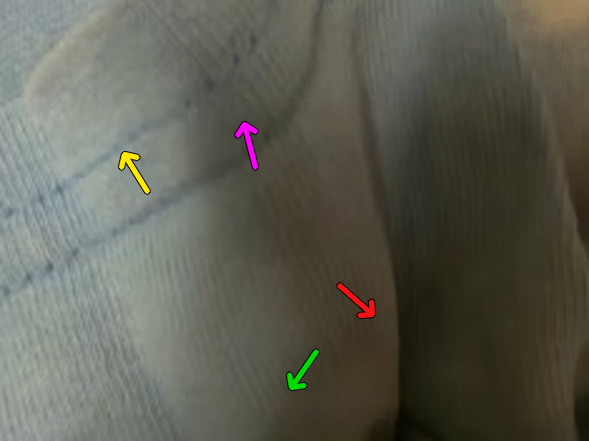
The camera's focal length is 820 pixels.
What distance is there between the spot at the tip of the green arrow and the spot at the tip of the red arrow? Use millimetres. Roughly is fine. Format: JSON {"result_mm": 11}
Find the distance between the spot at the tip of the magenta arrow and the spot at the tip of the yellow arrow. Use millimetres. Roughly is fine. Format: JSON {"result_mm": 12}
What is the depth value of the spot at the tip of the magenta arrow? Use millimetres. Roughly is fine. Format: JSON {"result_mm": 80}
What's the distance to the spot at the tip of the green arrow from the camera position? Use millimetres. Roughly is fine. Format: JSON {"result_mm": 84}
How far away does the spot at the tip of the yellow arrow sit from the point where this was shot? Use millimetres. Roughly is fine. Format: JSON {"result_mm": 80}
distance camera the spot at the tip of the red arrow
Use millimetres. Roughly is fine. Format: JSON {"result_mm": 84}
